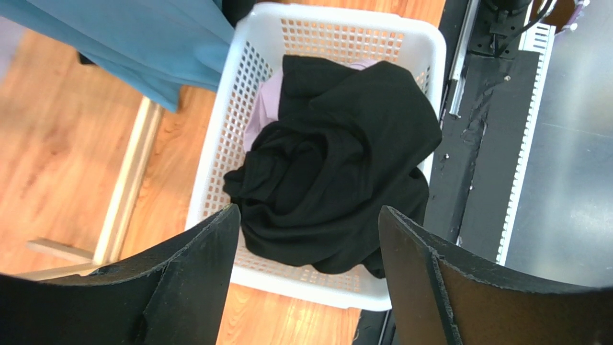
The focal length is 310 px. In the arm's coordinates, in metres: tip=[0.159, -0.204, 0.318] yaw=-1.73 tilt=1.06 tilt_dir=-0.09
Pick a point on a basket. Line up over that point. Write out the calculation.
Basket: pixel (310, 284)
Going straight down, the gripper lands at: (329, 225)
Error right in the image ≈ -0.025 m
Error up in the image ≈ -0.065 m
Image right, in the arm's axes = (cos(yaw), sin(yaw)) = (cos(-1.73), sin(-1.73)) = (-0.159, -0.987)
Image up, in the arm's axes = (-sin(yaw), cos(yaw)) = (0.987, -0.159)
Move = error right · image right + error up · image up = -0.025 · (-0.159, -0.987) + (-0.065) · (0.987, -0.159) = (-0.060, 0.035) m
Goal = tip + move = (0.159, -0.204) + (-0.060, 0.035) = (0.099, -0.169) m
Distance to move = √((-0.060)² + 0.035²) = 0.069 m
Already lined up (within 0.02 m)? 0.069 ≥ 0.02, so no
